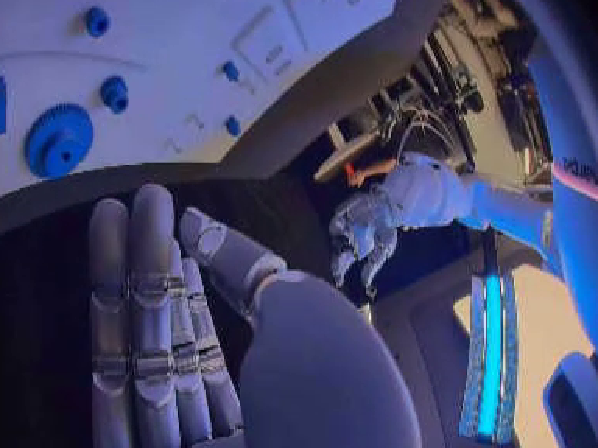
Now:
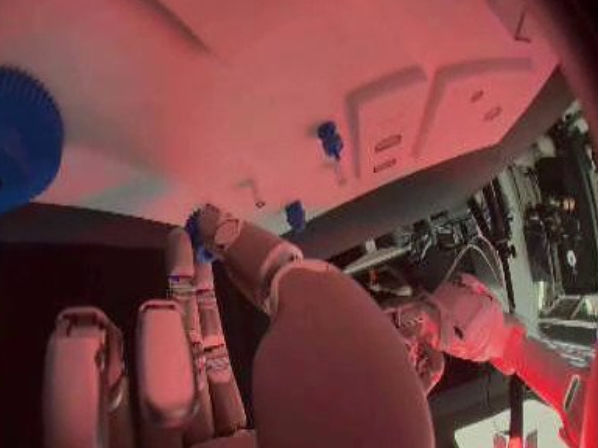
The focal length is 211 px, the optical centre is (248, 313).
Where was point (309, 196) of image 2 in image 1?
[237, 110]
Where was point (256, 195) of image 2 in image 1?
[198, 122]
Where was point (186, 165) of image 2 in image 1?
[150, 121]
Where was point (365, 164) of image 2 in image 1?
[266, 73]
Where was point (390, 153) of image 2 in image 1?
[281, 58]
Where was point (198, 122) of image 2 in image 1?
[151, 96]
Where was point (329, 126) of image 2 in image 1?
[229, 64]
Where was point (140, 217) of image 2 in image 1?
[129, 163]
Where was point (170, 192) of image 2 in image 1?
[144, 140]
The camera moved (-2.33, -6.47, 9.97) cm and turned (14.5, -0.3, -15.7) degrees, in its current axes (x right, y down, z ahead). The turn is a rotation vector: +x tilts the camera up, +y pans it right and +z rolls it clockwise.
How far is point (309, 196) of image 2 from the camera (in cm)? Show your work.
Match in image 1: (237, 110)
Lens distortion: too large to triangulate
Estimated depth ~ 21.5 cm
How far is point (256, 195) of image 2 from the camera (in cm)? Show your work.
Match in image 1: (198, 122)
Lens distortion: too large to triangulate
Estimated depth ~ 18.2 cm
